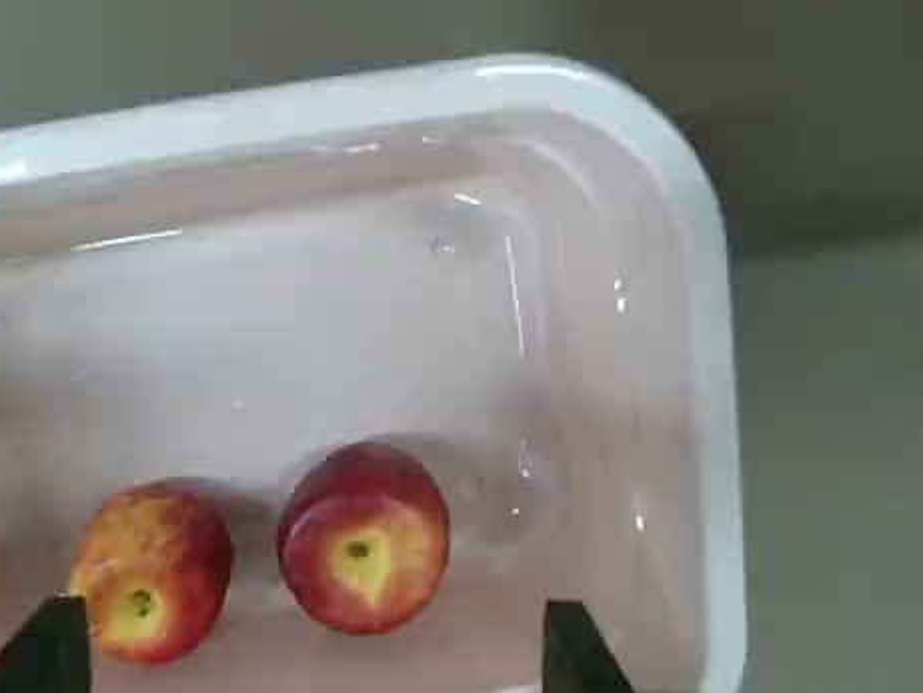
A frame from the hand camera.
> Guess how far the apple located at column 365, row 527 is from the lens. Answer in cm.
About 30.4 centimetres.
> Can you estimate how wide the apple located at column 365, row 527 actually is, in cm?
Best guess: 6.8 centimetres.
